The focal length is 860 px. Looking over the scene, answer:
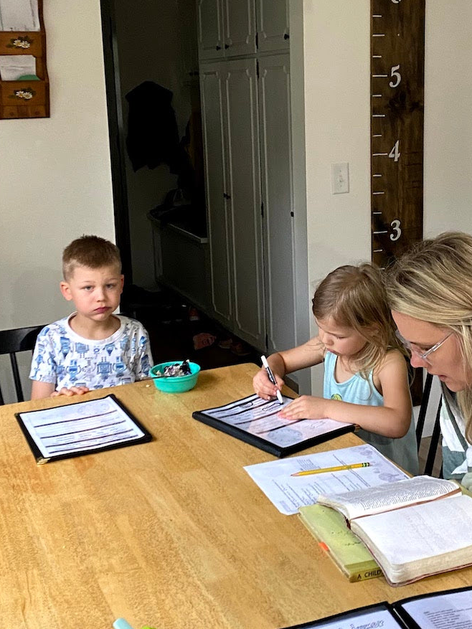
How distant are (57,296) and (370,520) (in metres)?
2.01

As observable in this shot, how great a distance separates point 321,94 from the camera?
3.37 metres

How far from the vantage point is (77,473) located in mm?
1744

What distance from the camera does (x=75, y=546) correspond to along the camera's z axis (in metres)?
1.46

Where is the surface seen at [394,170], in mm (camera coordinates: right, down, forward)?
(659, -601, 3557)

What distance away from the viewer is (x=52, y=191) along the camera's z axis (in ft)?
10.1

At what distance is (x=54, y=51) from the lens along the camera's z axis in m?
2.97

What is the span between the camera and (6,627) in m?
1.26

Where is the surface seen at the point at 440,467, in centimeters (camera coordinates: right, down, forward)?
(88, 66, 378)

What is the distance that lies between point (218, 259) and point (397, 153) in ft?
5.69

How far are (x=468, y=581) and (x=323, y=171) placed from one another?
2.34m

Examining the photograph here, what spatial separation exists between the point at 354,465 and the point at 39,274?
1762 mm

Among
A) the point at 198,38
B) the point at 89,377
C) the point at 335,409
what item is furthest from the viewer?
the point at 198,38

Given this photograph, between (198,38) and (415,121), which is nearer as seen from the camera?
(415,121)

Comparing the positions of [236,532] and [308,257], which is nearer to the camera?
[236,532]

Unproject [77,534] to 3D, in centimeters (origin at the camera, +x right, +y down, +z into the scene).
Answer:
(-27, 37, 150)

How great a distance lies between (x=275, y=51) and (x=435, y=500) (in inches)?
108

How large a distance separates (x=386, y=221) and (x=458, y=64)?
0.73m

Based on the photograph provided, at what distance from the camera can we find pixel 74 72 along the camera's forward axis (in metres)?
3.00

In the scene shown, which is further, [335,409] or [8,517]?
[335,409]

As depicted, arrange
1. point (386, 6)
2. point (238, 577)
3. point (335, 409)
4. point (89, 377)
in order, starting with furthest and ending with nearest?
point (386, 6)
point (89, 377)
point (335, 409)
point (238, 577)

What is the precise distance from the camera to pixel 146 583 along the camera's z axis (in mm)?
1346

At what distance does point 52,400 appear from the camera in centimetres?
220
